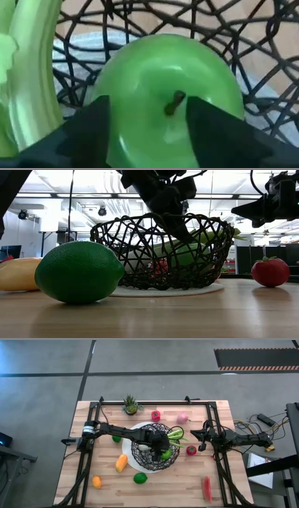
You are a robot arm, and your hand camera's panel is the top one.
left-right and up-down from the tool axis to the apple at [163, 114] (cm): right by 0.7 and down by 0.6
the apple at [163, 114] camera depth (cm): 11.4
